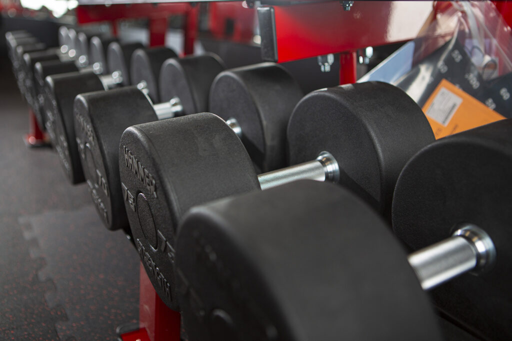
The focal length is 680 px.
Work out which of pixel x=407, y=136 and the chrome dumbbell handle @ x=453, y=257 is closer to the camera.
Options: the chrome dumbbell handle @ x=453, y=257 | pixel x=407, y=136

the chrome dumbbell handle @ x=453, y=257

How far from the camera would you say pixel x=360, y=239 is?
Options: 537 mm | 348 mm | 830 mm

537 mm

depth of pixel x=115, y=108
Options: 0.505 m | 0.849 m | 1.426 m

0.849 m

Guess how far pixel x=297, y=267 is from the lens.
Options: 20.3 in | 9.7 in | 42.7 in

20.3 in

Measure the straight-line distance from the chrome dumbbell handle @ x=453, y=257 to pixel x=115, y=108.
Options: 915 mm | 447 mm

447 mm

